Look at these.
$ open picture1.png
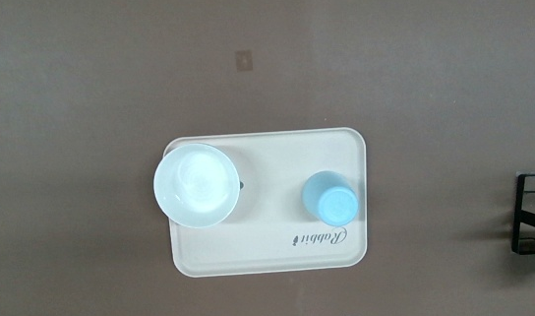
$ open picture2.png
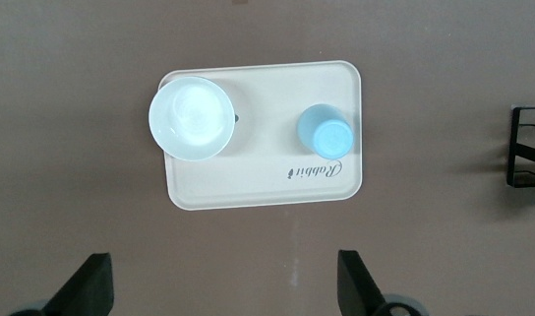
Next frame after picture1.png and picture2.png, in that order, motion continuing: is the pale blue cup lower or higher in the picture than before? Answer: Higher
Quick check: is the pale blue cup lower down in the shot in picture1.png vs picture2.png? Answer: Yes
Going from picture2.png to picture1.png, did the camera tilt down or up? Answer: Up
